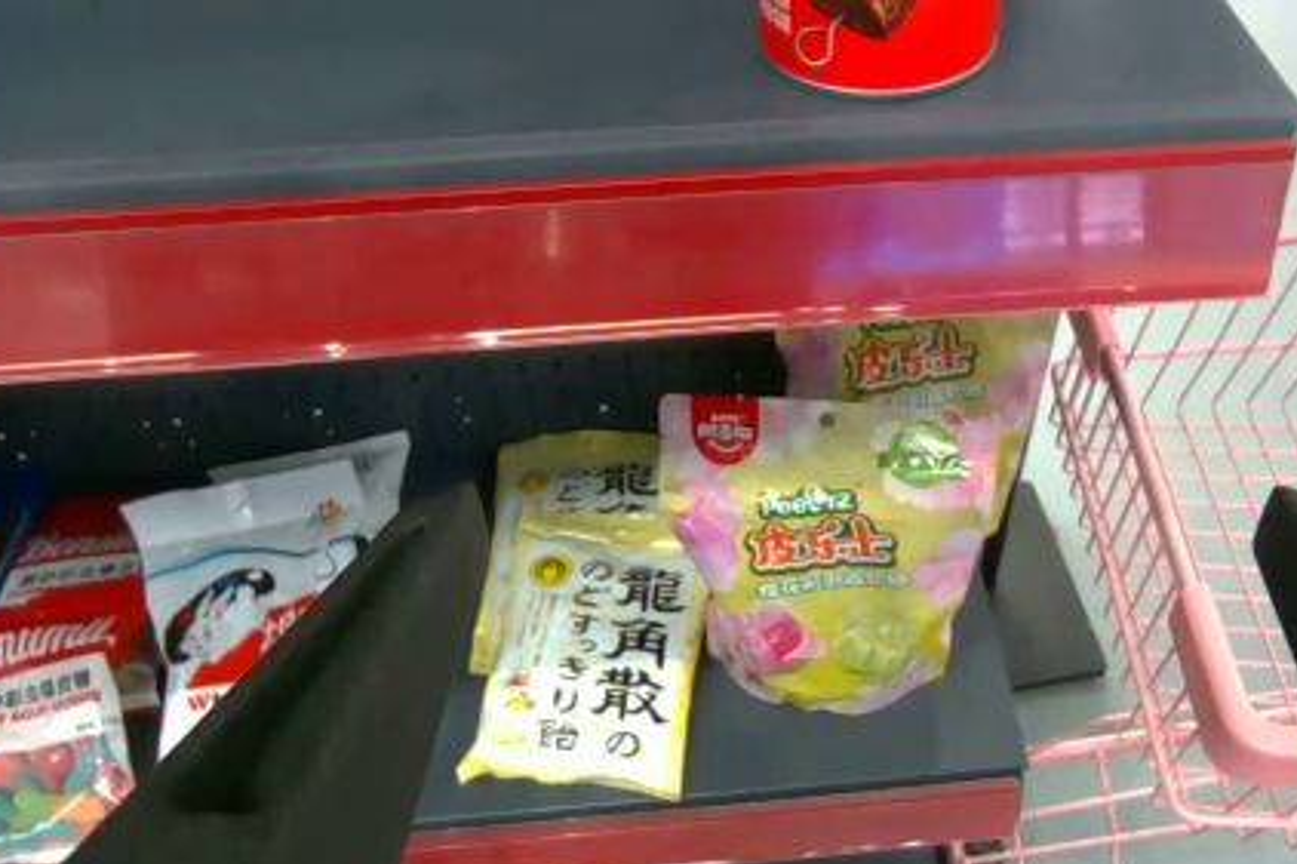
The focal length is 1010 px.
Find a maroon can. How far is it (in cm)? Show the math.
Position in the image: (871, 47)
Edge pixels: (763, 47), (994, 47)
Span in pixels = 994 - 763 = 231 px
Actual span ≈ 6.2 cm
Distance = focal length · actual span / span in pixels = 1010 · 6.2 / 231 = 27.1 cm
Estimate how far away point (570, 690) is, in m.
0.612
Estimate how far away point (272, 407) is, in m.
0.693
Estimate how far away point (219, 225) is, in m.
0.242
